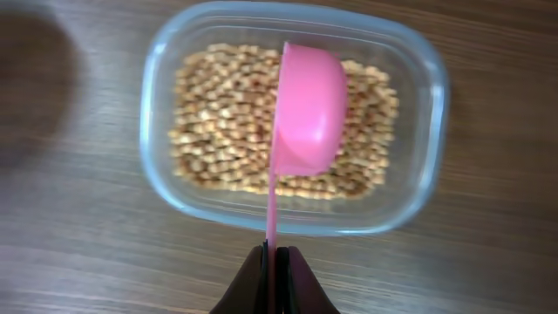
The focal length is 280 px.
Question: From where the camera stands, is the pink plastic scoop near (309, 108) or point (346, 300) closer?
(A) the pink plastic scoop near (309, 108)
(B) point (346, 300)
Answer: A

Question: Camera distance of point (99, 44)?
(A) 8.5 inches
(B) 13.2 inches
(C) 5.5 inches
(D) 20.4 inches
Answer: A

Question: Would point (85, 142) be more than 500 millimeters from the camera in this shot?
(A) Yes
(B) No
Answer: B

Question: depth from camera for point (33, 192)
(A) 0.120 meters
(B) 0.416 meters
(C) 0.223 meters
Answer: C

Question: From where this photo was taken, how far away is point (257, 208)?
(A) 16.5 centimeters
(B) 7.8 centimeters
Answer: A

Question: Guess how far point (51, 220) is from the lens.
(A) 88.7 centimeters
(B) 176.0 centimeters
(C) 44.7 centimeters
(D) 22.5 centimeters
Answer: D

